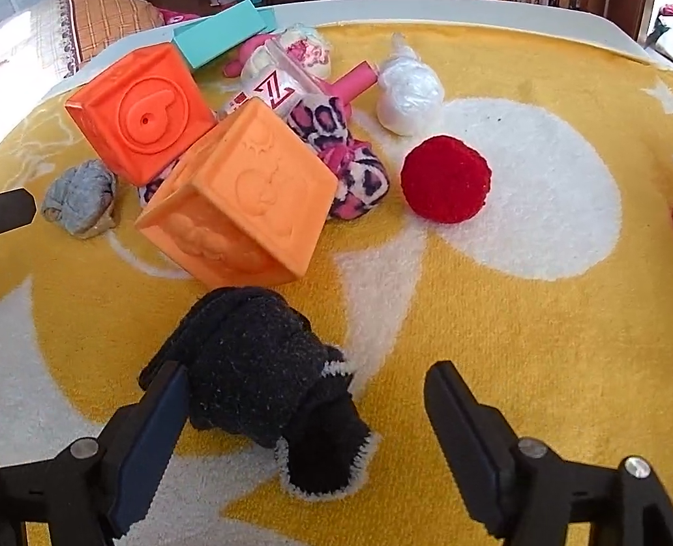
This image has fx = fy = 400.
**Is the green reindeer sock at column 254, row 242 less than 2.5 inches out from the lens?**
not in view

